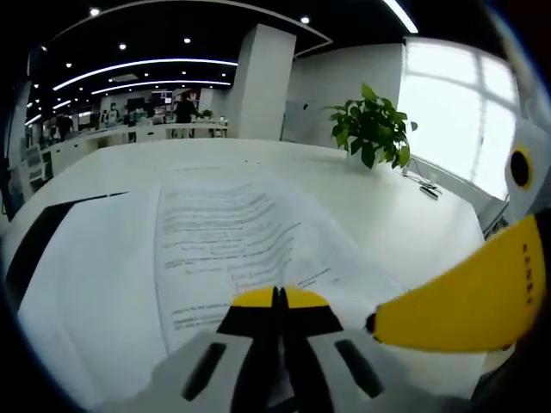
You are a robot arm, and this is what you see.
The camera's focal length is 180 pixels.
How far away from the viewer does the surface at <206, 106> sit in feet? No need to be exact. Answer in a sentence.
By my estimate, the surface at <206, 106> is 18 ft from the camera.
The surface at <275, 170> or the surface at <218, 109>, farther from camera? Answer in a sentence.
Measured from the camera, the farther of the surface at <275, 170> and the surface at <218, 109> is the surface at <218, 109>.
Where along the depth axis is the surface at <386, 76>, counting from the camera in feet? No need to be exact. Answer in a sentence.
The surface at <386, 76> appears at a camera distance of 6 ft.
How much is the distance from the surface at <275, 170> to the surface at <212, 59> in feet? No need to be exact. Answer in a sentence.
The surface at <275, 170> and the surface at <212, 59> are 17 ft apart.
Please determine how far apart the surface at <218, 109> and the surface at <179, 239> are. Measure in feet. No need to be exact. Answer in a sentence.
The 3D distance between the surface at <218, 109> and the surface at <179, 239> comes to 23 ft.
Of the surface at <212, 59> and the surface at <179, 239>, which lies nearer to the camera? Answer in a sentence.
Between the surface at <179, 239> and the surface at <212, 59>, the nearer to the camera turns out to be the surface at <179, 239>.
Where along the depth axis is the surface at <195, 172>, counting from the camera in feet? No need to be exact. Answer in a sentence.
Looking through the camera, the surface at <195, 172> is about 1 ft away.
